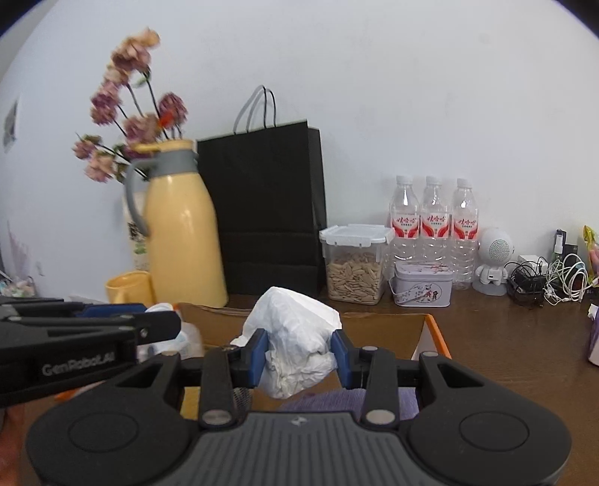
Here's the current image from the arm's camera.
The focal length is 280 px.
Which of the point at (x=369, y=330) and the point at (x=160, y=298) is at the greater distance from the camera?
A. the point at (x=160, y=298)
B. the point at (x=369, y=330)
A.
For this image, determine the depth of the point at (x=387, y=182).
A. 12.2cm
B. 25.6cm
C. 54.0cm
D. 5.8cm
C.
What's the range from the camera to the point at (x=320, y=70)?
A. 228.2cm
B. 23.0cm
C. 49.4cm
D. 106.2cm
C.
